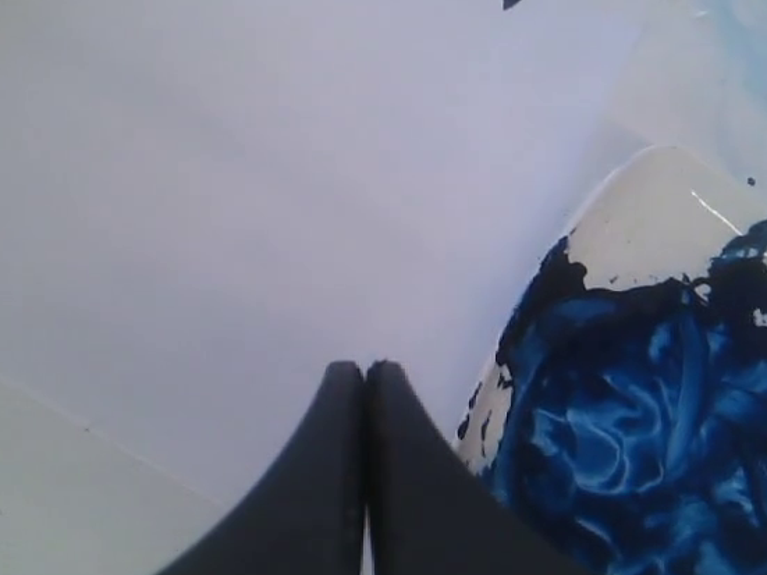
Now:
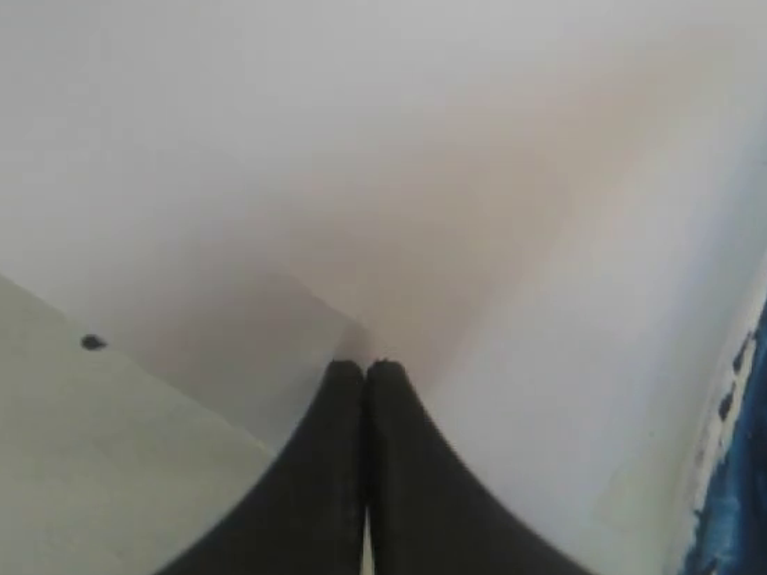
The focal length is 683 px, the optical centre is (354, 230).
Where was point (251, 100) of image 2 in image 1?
[176, 280]
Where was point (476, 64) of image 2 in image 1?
[314, 238]
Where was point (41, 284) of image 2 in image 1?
[66, 394]
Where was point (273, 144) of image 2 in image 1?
[190, 302]
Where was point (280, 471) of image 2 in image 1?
on the gripper
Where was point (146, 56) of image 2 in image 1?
[117, 266]
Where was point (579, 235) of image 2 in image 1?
[390, 332]
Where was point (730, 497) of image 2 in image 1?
[499, 489]
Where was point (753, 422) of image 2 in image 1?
[516, 439]
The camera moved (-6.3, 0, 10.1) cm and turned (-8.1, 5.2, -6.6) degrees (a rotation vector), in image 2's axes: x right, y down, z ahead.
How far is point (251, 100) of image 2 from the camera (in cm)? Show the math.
In image 1: (176, 280)
Lens distortion: small
With the camera's turn undone = (176, 280) rotated by (8.1, -5.2, 6.6) degrees = (109, 158)
Shift in x = 109 - 251 = -142 px
Pixels from centre = 109 - 354 = -245 px
Depth = (focal length × move right - pixels from centre × move ahead) / shift = (683 × (-6.3) - (-245) × 10.1) / (-142) = (-4302.9 - (-2474.5)) / (-142) = -1828.4 / (-142) = 12.9 cm
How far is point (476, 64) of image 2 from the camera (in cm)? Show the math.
In image 1: (314, 238)
Lens distortion: small
With the camera's turn undone = (314, 238) rotated by (8.1, -5.2, 6.6) degrees = (256, 132)
Shift in x = 256 - 476 = -220 px
Pixels from centre = 256 - 354 = -98 px
Depth = (focal length × move right - pixels from centre × move ahead) / shift = (683 × (-6.3) - (-98) × 10.1) / (-220) = (-4302.9 - (-989.8)) / (-220) = -3313.1 / (-220) = 15.1 cm
